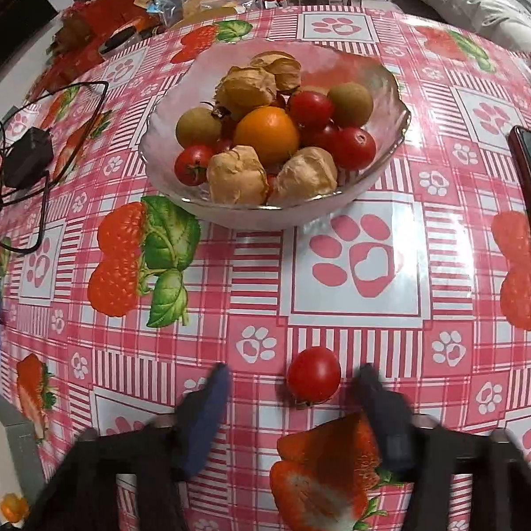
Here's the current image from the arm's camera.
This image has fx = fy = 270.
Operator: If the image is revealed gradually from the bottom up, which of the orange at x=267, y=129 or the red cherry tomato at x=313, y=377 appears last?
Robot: the orange
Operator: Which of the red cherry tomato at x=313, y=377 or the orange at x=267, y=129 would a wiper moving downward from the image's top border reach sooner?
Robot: the orange
